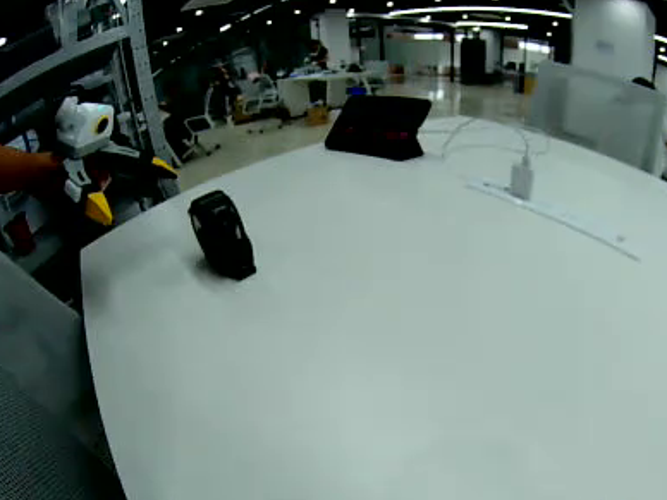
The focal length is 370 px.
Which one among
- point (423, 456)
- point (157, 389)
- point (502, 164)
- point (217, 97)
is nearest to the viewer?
point (423, 456)

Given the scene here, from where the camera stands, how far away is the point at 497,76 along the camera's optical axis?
502.7cm

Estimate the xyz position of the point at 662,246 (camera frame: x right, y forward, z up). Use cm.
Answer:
(43.8, 34.7, 3.6)

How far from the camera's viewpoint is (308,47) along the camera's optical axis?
519.5 centimetres

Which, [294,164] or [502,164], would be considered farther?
[294,164]

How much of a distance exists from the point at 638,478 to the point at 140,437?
35.7 centimetres

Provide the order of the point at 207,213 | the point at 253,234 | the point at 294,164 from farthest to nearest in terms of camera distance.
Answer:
the point at 294,164 → the point at 253,234 → the point at 207,213

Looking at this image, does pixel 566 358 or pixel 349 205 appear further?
pixel 349 205

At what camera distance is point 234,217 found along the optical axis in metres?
0.396

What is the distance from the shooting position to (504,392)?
21.3cm

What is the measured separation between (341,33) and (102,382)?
614.8cm

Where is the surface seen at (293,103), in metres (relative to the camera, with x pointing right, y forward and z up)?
(-0.571, 4.613, 1.980)

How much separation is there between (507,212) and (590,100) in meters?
0.871

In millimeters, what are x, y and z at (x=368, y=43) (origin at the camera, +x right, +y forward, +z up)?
(447, 5261, 3415)

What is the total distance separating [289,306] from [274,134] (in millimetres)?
4053

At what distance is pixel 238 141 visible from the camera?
4131 mm

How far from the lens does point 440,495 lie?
161 millimetres

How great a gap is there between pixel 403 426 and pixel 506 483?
7.5 cm

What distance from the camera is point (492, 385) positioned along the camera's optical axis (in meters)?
0.220

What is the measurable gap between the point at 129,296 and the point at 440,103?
4079 millimetres

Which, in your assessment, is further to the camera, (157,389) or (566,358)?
(157,389)

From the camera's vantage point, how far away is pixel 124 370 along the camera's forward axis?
0.297 meters

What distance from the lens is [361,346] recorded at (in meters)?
0.272
